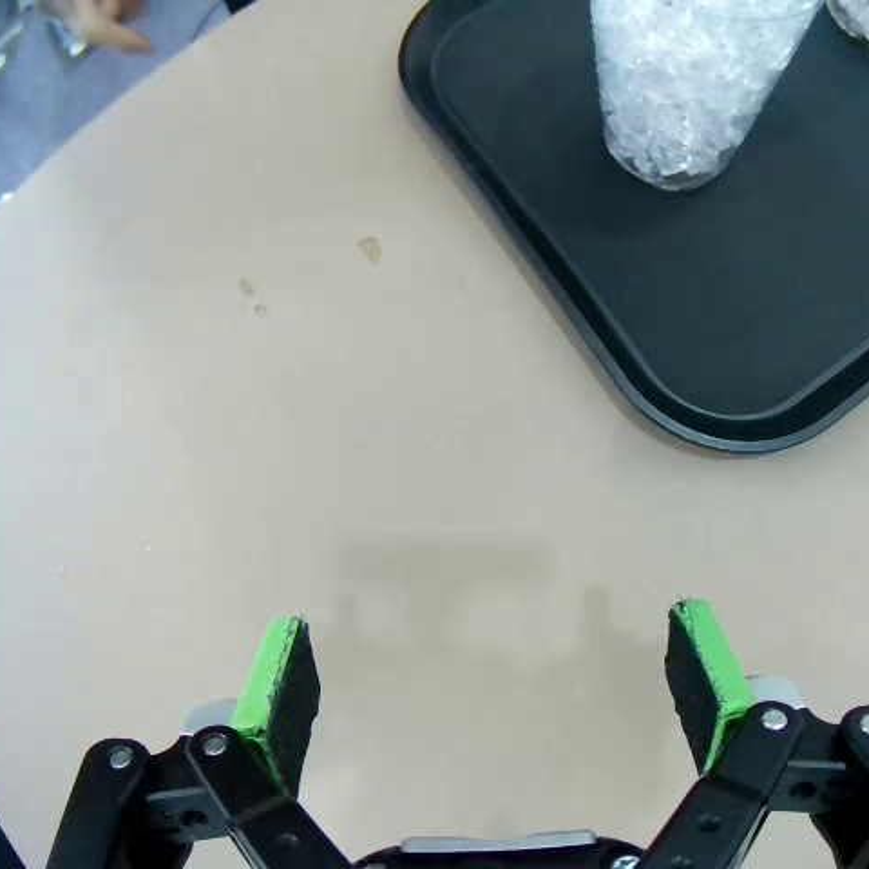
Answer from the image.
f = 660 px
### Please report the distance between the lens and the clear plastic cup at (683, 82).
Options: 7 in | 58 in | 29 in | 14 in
7 in

